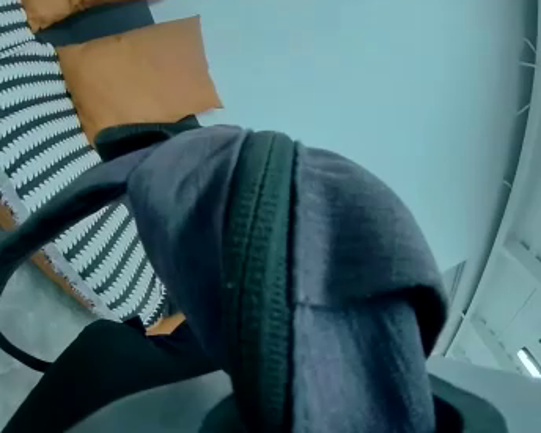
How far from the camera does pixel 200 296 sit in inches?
3.28

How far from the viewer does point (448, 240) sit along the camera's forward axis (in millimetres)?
1827

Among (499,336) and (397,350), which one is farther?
(499,336)

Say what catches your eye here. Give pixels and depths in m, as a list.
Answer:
- backpack [342, 301]: 0.065 m

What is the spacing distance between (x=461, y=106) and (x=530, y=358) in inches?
110.09

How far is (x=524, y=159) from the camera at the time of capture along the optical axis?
3.771 ft

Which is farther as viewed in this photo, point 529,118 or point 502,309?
point 502,309

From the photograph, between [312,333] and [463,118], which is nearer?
[312,333]

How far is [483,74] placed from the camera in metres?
0.98

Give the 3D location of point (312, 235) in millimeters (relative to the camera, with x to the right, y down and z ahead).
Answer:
(13, 6, 75)

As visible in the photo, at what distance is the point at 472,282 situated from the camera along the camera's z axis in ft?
8.00

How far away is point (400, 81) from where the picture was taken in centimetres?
104.9

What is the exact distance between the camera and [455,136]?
1233 mm

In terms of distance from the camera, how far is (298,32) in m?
0.92

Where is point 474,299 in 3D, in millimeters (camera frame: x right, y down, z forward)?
(2895, 1239, 2487)

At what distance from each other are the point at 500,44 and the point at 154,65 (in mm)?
1871

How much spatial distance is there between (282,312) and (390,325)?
32mm

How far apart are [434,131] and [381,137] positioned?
0.39 metres
